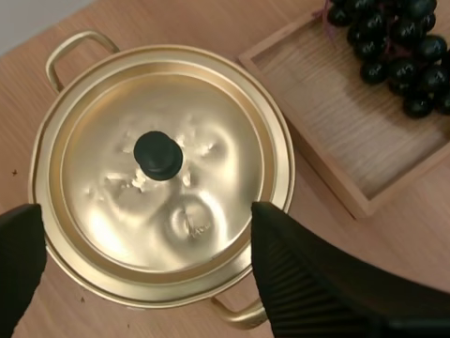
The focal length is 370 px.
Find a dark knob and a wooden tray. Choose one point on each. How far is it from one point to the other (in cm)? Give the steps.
Dark knob: at (157, 153), depth ≈ 20.9 cm
Wooden tray: at (352, 132), depth ≈ 29.7 cm
Difference in the image plane ≈ 15.3 cm
Depth difference = 29.7 − 20.9 = 8.8 cm
Total distance = √(difference in the image plane² + depth difference²) = √(15.3² + 8.8²) = 17.7 cm
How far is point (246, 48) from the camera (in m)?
0.339
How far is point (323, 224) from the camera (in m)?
0.283
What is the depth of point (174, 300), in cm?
20.5
